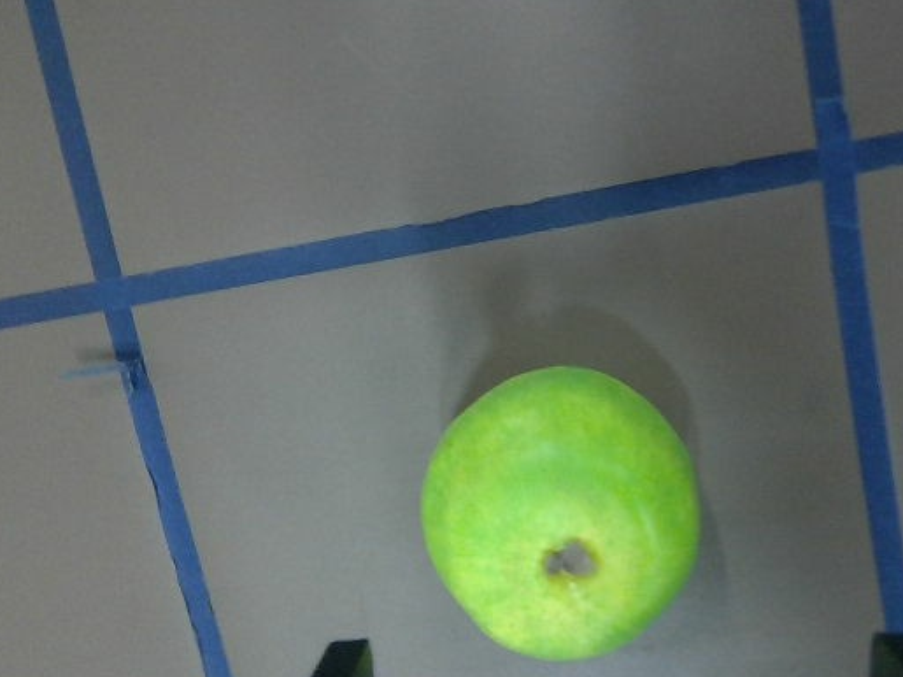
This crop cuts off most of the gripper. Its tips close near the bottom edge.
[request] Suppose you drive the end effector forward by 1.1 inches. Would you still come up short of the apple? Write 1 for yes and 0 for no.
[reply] 1
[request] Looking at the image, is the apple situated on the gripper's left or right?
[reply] left
